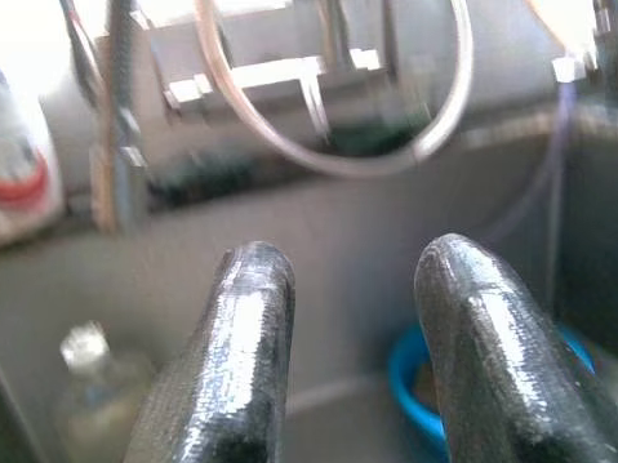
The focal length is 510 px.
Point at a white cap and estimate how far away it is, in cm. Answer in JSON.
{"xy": [85, 347], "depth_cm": 33.5}
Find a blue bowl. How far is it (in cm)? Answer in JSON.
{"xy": [409, 354], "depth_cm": 45.5}
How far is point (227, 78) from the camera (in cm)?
36.3
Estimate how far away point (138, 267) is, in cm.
38.4
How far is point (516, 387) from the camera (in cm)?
6.0
